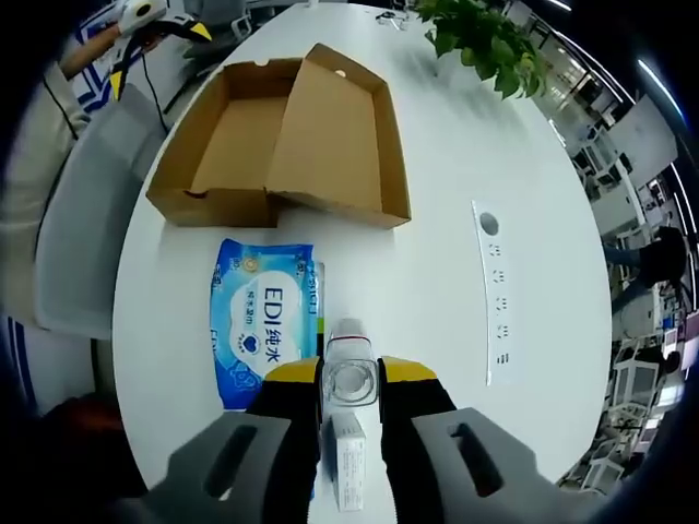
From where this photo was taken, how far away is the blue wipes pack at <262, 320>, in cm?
21.0 centimetres
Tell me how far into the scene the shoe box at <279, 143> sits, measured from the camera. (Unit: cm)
21.1 centimetres
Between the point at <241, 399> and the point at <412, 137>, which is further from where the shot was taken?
The point at <412, 137>
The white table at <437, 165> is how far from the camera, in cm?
34.3 centimetres
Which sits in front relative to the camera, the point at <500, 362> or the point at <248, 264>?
The point at <248, 264>
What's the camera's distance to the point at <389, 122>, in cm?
30.7 centimetres
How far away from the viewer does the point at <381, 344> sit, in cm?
25.1 centimetres
